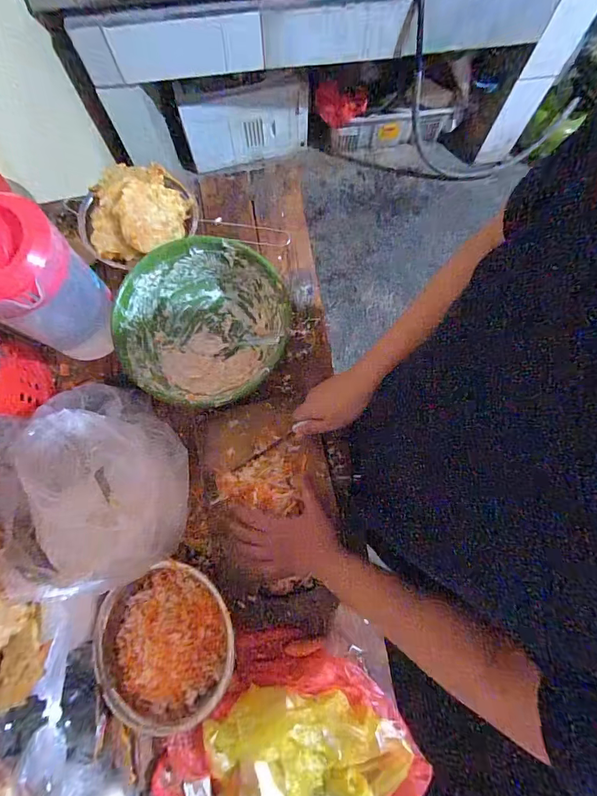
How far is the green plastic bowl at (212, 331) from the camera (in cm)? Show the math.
Opposite edges: (111, 321), (291, 321)
Real span ≈ 26.7 cm
Span in pixels = 291 − 111 = 180 px
Focal length ≈ 390 px
Distance from the camera = focal length × real span ÷ span in pixels = 390 × 26.7 ÷ 180 = 57.9 cm
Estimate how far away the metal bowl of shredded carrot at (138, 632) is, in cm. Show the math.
Opposite edges: (163, 561), (163, 737)
Real span ≈ 21.1 cm
Span in pixels = 737 − 561 = 176 px
Distance from the camera = focal length × real span ÷ span in pixels = 390 × 21.1 ÷ 176 = 46.8 cm
